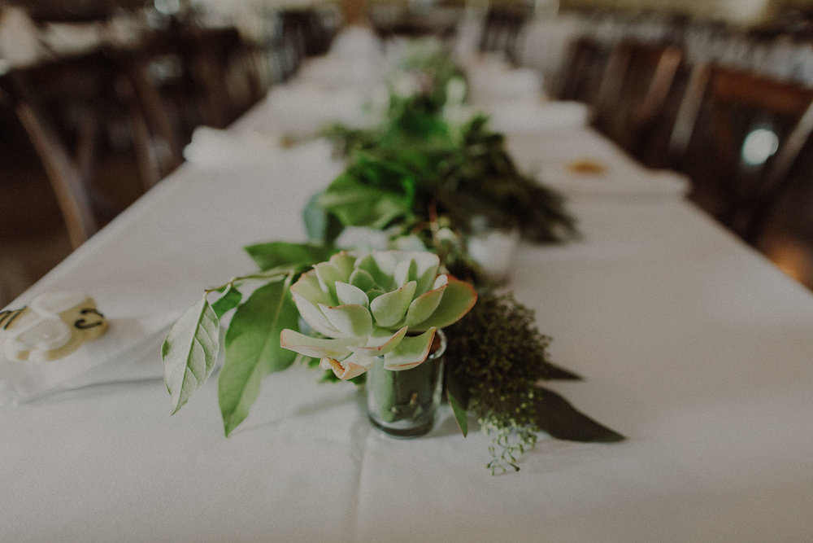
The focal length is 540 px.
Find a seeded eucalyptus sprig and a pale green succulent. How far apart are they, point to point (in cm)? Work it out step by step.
Seeded eucalyptus sprig: pixel (510, 382), depth ≈ 34.8 cm
Pale green succulent: pixel (376, 309), depth ≈ 29.3 cm
Gap in the image plane ≈ 9.9 cm
Depth gap = 34.8 - 29.3 = 5.5 cm
Straight-line distance = √(gap in the image plane² + depth gap²) = √(9.9² + 5.5²) = 11.3 cm
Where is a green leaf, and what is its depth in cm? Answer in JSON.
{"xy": [254, 349], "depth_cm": 34.2}
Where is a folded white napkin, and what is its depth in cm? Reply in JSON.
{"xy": [614, 181], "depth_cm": 75.8}
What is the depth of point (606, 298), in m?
0.513
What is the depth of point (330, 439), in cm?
35.9
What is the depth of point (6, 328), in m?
0.364
